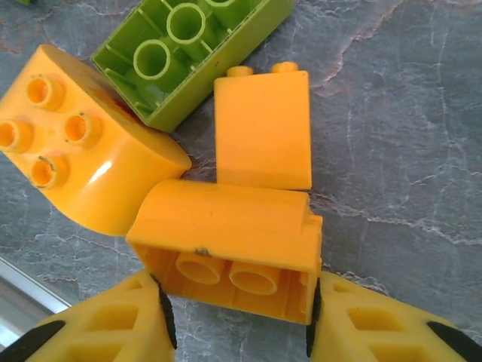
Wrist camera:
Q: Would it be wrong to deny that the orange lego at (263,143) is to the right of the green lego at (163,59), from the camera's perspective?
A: yes
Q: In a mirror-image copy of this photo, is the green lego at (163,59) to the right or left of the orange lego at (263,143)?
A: right
